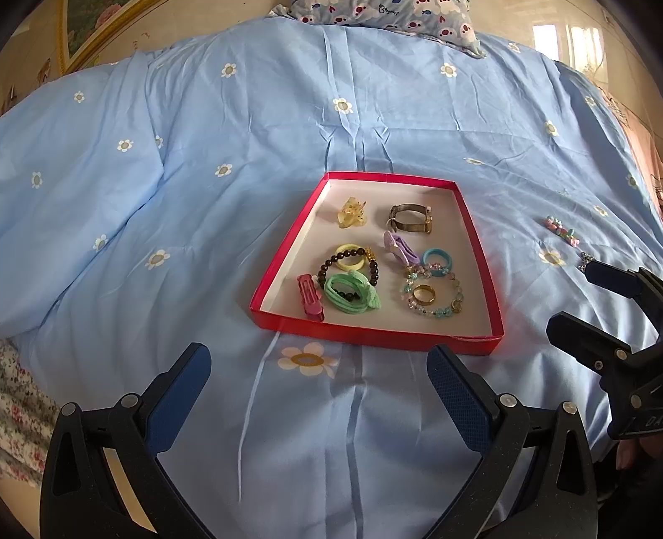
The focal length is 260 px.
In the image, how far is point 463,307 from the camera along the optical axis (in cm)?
22.0

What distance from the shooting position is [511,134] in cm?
47.4

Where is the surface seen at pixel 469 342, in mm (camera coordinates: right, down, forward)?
(104, 54, 167)

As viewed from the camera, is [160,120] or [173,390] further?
[160,120]

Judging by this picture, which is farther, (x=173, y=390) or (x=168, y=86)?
(x=168, y=86)

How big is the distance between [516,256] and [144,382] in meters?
0.449

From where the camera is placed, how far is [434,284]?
24.5 centimetres

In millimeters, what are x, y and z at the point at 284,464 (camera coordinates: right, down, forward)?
(-27, 119, 122)

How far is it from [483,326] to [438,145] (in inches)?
18.68

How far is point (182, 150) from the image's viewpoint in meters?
0.593

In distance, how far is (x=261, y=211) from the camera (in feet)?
1.324

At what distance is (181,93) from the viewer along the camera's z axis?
0.524 meters

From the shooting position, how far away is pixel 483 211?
341mm

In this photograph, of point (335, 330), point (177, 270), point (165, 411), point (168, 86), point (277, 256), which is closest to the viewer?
point (165, 411)

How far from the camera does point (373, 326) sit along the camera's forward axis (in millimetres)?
218

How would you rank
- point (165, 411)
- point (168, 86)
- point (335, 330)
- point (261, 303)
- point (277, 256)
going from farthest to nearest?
point (168, 86)
point (277, 256)
point (261, 303)
point (335, 330)
point (165, 411)

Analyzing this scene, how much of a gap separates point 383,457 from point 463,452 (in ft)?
0.180

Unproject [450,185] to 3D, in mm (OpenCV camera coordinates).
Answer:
(190, -132, 364)

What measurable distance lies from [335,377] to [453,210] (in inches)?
11.38

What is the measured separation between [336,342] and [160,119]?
0.819 m

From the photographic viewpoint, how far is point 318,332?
0.204 metres

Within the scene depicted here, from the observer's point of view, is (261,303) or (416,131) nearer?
(261,303)

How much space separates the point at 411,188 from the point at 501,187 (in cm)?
17.3
